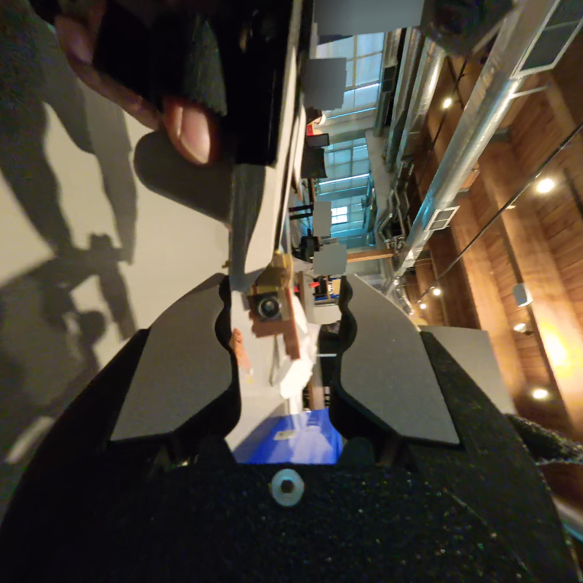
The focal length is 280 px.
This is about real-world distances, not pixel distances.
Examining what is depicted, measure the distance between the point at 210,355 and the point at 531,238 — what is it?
14.526ft

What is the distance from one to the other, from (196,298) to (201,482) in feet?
0.22

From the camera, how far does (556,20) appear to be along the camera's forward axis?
6.774 feet

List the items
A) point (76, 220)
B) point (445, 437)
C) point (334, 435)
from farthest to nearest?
point (334, 435), point (76, 220), point (445, 437)

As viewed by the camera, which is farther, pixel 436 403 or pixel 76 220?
pixel 76 220

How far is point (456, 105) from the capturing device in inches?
175.61

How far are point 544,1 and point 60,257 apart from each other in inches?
130.37

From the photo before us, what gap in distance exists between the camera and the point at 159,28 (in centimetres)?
8.9

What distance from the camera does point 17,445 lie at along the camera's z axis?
102 mm

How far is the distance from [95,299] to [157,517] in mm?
135

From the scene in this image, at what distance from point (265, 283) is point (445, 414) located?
0.317 feet

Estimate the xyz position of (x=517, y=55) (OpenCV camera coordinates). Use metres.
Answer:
(1.824, -1.902, 2.329)

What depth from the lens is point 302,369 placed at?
576 millimetres

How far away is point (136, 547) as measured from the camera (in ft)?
0.14

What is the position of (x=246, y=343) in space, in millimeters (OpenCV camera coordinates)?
(-61, 69, 363)

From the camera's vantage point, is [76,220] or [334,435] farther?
[334,435]

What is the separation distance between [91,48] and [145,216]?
0.313 feet

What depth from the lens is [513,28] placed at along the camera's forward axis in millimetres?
2326

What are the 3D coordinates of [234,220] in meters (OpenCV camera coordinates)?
(-0.023, -0.027, 0.108)

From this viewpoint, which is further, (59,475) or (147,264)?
(147,264)

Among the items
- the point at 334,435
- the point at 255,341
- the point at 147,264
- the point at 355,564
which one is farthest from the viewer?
the point at 255,341

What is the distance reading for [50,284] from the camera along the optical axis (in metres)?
0.12

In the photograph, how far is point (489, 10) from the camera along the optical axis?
0.368 ft
